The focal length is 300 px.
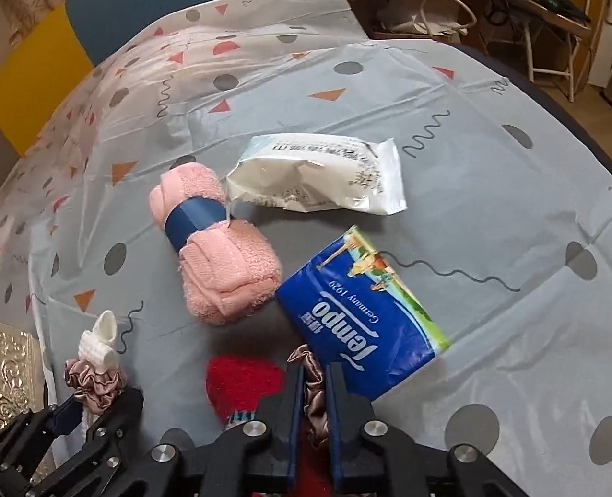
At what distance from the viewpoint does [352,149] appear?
0.582 feet

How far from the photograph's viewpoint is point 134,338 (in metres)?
0.185

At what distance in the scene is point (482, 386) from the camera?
121 millimetres

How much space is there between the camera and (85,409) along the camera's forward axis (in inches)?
5.09

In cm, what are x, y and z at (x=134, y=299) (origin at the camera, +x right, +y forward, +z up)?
(-13.5, 20.0, -3.6)

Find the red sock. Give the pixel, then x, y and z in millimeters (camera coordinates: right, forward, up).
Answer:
(243, 382), at (-31, 130, -64)

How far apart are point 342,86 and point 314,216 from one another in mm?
163

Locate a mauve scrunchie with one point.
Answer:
(313, 384)

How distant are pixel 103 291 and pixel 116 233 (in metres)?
0.059

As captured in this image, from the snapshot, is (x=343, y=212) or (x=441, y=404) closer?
(x=441, y=404)

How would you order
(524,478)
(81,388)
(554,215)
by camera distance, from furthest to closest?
1. (554,215)
2. (81,388)
3. (524,478)

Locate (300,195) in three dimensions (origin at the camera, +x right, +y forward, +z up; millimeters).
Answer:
(-3, 172, 31)

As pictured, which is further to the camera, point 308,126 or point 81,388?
point 308,126

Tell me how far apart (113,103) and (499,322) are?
1.437 feet

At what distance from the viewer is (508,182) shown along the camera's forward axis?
175 millimetres

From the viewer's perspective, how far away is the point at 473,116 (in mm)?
212

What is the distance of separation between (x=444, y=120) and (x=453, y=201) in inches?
3.55

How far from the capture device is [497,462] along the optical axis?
0.097 meters

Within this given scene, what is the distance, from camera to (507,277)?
5.69 inches
